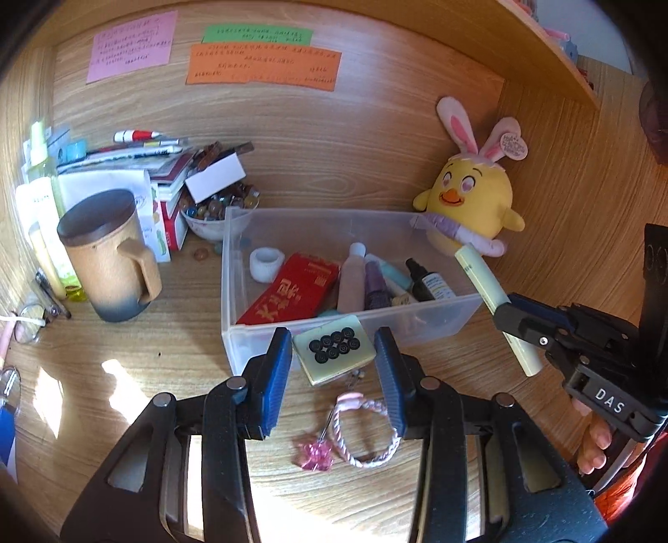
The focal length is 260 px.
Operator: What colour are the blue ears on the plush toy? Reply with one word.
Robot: Pink
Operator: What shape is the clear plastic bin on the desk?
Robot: The clear plastic bin is rectangular.
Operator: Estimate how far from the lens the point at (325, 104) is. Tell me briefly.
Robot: It's roughly 0.313 m from the lens.
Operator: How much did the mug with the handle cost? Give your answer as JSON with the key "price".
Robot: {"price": "can't tell from the photo"}
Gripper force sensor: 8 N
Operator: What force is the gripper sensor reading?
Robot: 8 N
